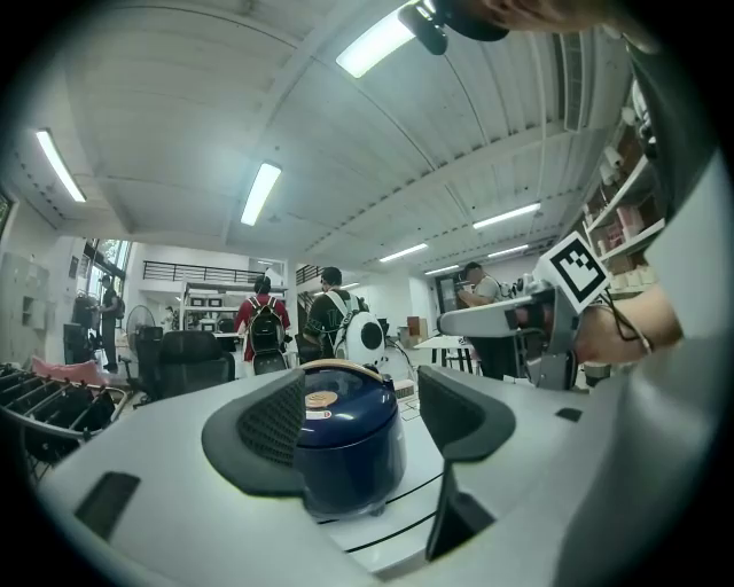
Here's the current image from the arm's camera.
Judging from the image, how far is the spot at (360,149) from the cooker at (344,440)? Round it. 7 feet
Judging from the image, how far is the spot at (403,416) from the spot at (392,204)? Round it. 8 feet
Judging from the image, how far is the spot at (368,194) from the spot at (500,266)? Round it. 15 feet
